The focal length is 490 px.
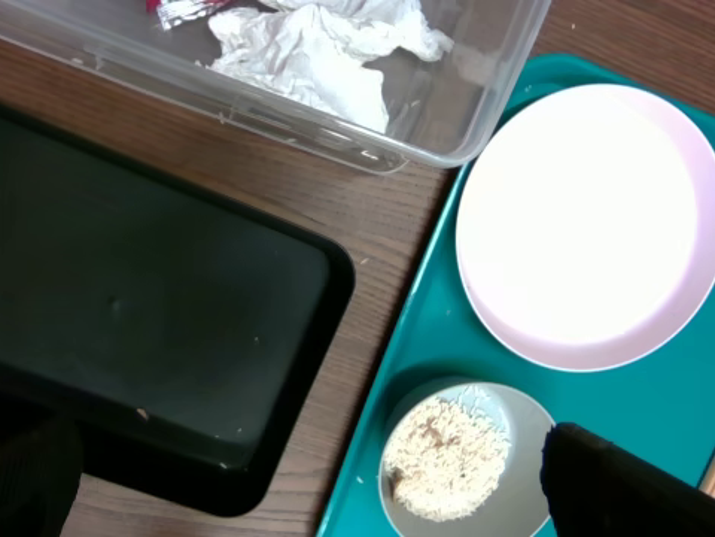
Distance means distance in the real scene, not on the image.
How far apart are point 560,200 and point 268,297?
0.207m

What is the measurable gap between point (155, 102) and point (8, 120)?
8.9cm

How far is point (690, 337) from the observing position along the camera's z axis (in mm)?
374

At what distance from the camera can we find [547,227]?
0.339 meters

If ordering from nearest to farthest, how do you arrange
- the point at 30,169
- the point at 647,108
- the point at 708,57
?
the point at 30,169, the point at 647,108, the point at 708,57

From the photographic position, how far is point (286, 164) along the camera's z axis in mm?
312

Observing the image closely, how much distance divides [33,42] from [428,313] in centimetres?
30.1

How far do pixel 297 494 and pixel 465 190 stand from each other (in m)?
0.241

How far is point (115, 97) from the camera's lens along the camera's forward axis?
0.287m

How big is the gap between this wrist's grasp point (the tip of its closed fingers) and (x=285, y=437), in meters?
0.234

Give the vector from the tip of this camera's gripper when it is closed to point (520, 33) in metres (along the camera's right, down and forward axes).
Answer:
(0.082, -0.139, 0.128)

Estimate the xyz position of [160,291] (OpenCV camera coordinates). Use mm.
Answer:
(-129, 15, 306)

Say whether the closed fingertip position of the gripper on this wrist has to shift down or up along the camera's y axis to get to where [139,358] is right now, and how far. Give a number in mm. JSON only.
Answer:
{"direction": "down", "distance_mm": 26}

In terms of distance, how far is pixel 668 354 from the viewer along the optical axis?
0.373 meters

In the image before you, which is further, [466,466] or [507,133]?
[466,466]

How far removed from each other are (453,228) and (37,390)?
0.296 m

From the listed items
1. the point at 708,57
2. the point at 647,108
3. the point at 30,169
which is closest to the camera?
the point at 30,169

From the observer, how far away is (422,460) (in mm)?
333

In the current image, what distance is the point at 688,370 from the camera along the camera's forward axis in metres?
0.378

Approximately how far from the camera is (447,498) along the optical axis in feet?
1.112

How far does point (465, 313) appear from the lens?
343mm

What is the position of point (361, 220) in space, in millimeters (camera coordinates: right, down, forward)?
(2, -32, 325)

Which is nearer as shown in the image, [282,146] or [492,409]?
[282,146]

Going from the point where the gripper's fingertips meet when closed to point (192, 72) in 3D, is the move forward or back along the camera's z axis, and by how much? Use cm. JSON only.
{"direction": "forward", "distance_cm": 10.3}

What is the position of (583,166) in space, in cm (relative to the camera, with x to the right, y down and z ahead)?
(15.0, -6.8, 33.7)

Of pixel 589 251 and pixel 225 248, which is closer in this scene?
pixel 225 248

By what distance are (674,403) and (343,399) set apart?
24.9 centimetres
